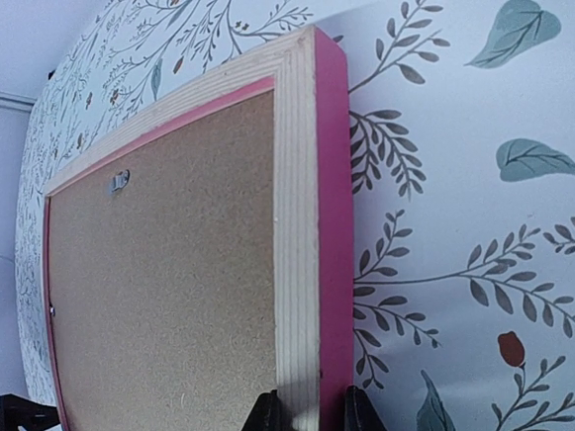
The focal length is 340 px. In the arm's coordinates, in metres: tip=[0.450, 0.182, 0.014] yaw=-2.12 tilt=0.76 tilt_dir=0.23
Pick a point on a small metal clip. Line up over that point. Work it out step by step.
Small metal clip: at (121, 180)
Where the gripper would land: (312, 405)
Offset right in the image: about -0.125 m
Offset up in the image: about 0.090 m
Image right, in the arm's axes = (cos(yaw), sin(yaw)) = (cos(-2.12), sin(-2.12)) = (-0.522, -0.853)
Image up, in the arm's axes = (-sin(yaw), cos(yaw)) = (0.853, -0.522)
Move = offset right * image right + offset up * image up = -0.125 * (-0.522, -0.853) + 0.090 * (0.853, -0.522) = (0.142, 0.060) m
Goal = tip + move = (0.450, 0.182) + (0.142, 0.060) = (0.592, 0.242) m
Distance to move = sqrt(0.142^2 + 0.060^2) = 0.154 m
Lined up to begin with (within 0.02 m)? 0.154 >= 0.02, so no
